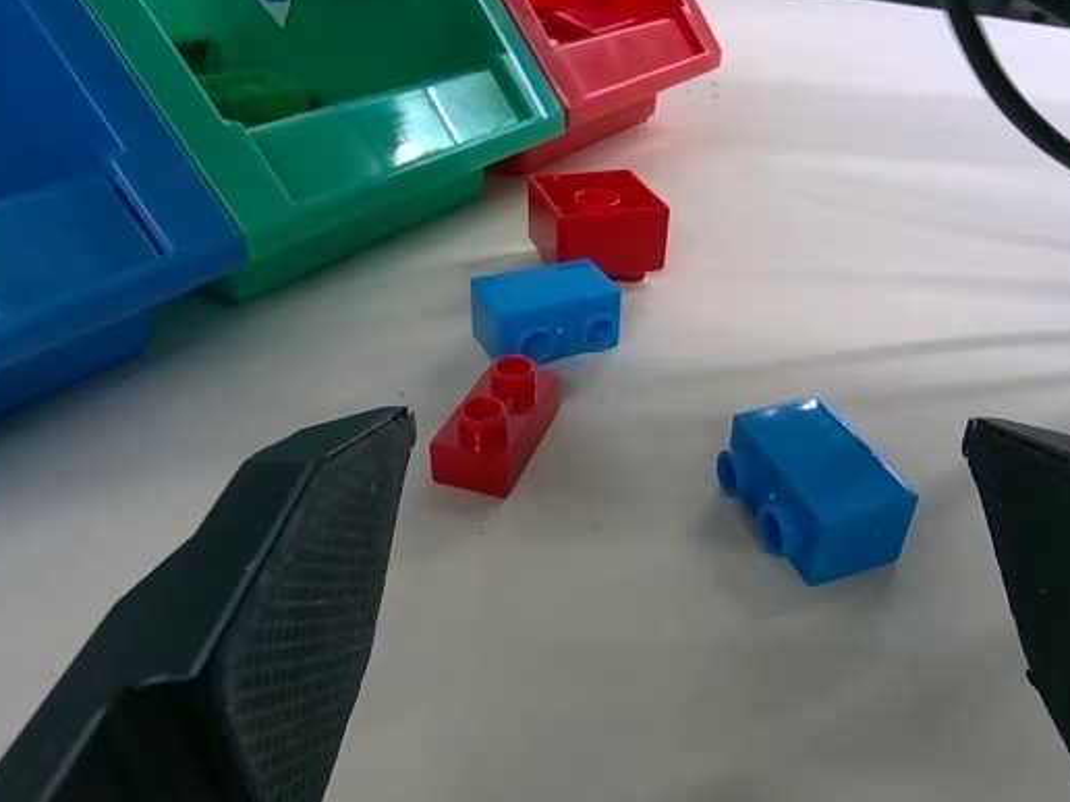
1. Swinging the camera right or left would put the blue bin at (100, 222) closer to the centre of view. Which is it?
left
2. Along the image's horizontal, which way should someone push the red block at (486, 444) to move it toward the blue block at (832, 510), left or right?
right
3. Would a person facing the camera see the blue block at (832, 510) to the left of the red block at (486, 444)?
yes
